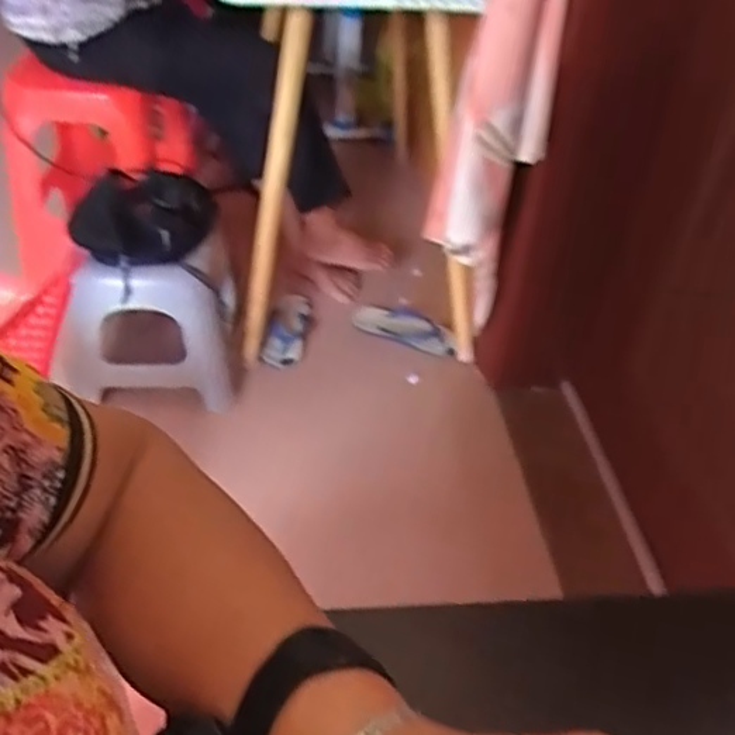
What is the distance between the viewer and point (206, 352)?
4.558 feet

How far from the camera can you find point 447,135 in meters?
1.38

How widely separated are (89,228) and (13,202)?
266 mm

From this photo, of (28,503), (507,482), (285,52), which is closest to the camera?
(28,503)

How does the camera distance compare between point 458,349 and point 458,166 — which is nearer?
point 458,166

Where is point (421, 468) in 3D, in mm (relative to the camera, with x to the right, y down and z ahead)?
(112, 209, 1623)

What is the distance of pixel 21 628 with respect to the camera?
0.881ft

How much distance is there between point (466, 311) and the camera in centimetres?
158.4

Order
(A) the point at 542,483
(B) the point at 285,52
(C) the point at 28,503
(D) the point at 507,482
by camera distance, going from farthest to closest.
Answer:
(A) the point at 542,483, (D) the point at 507,482, (B) the point at 285,52, (C) the point at 28,503

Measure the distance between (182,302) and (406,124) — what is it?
982 mm

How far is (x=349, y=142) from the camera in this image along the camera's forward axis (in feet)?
7.25

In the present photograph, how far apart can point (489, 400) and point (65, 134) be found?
112.8cm

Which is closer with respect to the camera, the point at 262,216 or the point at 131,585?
the point at 131,585

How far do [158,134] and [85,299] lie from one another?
0.67m

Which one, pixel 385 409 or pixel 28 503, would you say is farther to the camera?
pixel 385 409

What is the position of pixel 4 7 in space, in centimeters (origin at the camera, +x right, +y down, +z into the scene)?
(-63.7, -63.2, 137.5)

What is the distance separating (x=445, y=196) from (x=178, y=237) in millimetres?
492

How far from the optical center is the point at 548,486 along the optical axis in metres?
1.72

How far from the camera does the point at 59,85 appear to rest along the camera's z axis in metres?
1.40

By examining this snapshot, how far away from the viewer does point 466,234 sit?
1.30 m

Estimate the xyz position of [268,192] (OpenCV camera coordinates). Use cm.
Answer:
(-19.1, -33.7, 150.3)

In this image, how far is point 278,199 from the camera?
1.54 metres

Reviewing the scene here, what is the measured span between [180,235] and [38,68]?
42.5 centimetres
